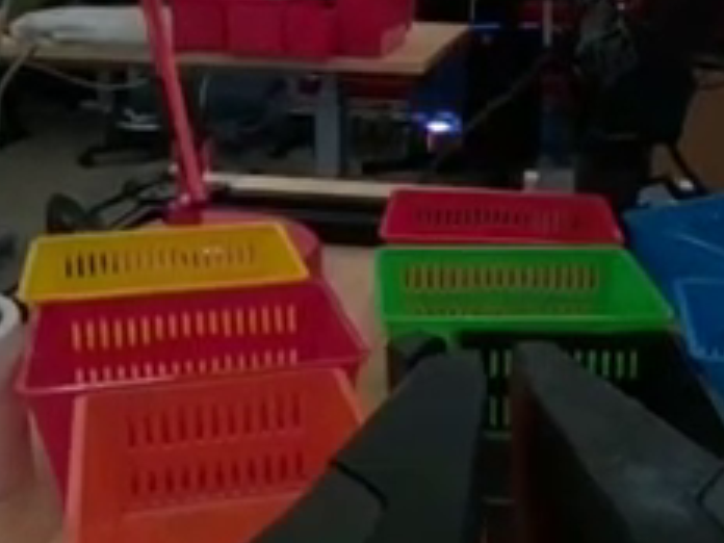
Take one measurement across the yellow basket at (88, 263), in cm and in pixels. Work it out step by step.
Physical size ≈ 16.1 cm
Edge pixels: (27, 270), (295, 251)
Size in the image = sqrt((295 - 27)^2 + (270 - 251)^2) = 269 px
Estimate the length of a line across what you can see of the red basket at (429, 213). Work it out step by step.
Physical size ≈ 16.3 cm
Edge pixels: (385, 214), (613, 218)
Size in the image = sqrt((613 - 385)^2 + (218 - 214)^2) = 228 px
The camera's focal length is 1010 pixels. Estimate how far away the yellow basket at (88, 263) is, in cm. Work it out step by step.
Distance = focal length * physical size / size in the image = 1010 * 16.1 / 269 = 60.4 cm
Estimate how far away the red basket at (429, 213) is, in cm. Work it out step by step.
Distance = focal length * physical size / size in the image = 1010 * 16.3 / 228 = 72.2 cm
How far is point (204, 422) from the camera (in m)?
0.450
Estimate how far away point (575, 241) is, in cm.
73.6
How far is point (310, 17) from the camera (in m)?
1.982
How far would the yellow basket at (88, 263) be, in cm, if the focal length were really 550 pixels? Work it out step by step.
Distance = focal length * physical size / size in the image = 550 * 16.1 / 269 = 32.9 cm
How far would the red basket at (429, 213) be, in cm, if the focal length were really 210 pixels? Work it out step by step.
Distance = focal length * physical size / size in the image = 210 * 16.3 / 228 = 15.0 cm
